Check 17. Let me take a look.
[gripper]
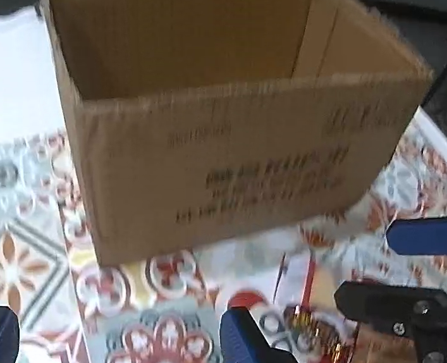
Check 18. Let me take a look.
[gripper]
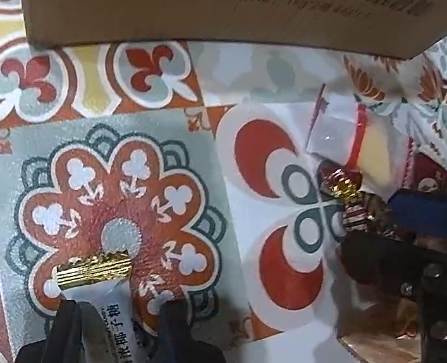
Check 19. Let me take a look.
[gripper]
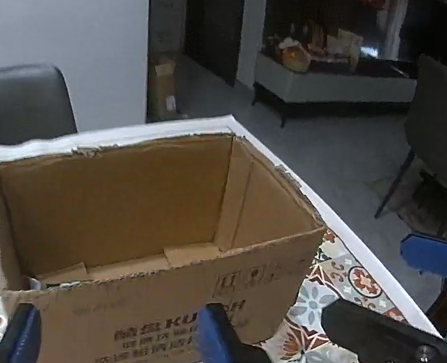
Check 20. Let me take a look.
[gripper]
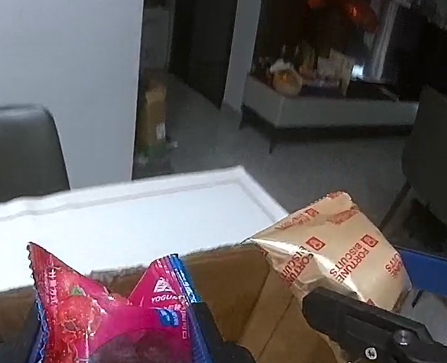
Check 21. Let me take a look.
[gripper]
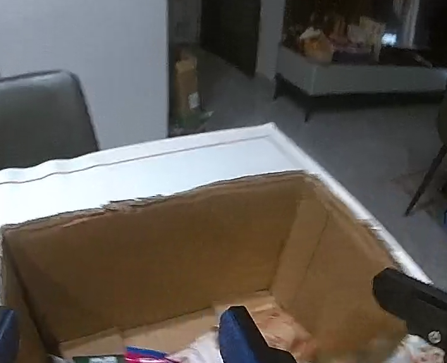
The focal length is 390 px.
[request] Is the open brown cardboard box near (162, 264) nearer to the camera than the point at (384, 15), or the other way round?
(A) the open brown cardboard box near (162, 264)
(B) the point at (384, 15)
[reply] A
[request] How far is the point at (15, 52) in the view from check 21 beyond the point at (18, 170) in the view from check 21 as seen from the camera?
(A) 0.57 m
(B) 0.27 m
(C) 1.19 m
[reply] A
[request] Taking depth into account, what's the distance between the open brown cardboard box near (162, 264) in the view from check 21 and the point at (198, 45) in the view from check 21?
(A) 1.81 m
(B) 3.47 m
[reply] B
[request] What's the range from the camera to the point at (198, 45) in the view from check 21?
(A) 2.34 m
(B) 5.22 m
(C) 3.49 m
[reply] C
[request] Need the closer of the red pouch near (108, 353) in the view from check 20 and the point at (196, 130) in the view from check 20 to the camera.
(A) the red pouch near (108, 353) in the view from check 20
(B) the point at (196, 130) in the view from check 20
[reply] A
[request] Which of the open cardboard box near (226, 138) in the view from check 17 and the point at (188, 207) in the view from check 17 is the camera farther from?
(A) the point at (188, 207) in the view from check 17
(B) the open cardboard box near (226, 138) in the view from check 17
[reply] A
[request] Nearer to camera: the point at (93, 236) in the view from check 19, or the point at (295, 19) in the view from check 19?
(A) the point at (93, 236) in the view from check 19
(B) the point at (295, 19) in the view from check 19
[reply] A
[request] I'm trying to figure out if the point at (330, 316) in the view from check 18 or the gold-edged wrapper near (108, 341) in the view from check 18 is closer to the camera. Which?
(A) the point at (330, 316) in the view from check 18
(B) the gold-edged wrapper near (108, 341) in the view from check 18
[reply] B
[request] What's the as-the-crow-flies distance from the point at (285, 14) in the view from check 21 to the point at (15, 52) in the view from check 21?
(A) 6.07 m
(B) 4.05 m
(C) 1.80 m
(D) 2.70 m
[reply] C
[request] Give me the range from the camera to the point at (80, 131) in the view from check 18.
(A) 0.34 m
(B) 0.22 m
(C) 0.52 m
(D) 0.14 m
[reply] D
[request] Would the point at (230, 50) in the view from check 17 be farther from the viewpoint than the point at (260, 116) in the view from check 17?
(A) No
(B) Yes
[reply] B
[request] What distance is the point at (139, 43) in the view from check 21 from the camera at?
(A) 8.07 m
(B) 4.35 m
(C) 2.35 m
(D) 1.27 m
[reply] D
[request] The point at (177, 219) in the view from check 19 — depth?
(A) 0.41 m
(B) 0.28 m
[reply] A
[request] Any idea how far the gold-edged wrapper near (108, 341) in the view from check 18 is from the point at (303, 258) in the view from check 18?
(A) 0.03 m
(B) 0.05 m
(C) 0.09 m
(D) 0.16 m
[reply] C
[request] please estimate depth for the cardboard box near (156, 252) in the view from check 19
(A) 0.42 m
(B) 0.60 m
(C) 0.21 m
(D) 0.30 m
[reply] A
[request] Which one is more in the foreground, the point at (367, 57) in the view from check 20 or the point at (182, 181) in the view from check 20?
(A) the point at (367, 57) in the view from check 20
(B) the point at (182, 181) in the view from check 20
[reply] B
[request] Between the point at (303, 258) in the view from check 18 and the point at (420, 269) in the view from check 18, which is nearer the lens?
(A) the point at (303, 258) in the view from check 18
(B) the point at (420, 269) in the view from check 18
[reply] B
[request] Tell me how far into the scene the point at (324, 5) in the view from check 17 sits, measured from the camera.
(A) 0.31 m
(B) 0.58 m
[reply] A
